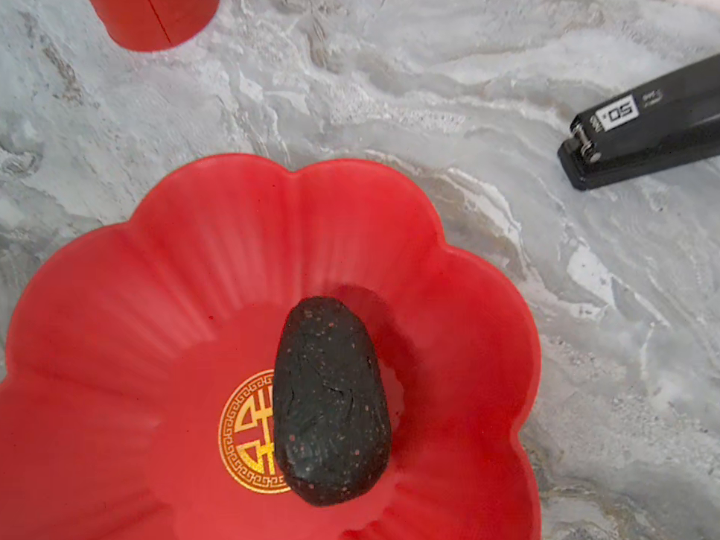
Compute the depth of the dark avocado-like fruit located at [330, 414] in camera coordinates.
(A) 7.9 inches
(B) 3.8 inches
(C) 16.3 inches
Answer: A
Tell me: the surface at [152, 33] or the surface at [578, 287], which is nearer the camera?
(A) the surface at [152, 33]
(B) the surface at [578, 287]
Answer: B
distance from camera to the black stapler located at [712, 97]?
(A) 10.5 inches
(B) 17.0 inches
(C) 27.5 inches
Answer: A
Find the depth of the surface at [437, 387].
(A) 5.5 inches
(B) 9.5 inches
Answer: B
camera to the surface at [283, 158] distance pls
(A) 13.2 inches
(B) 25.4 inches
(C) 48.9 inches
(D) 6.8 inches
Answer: A
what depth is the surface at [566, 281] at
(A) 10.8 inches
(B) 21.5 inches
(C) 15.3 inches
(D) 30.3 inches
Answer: A
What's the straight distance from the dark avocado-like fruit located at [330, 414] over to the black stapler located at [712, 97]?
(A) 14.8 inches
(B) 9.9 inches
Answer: B
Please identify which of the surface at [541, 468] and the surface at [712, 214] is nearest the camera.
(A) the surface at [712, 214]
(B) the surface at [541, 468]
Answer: B
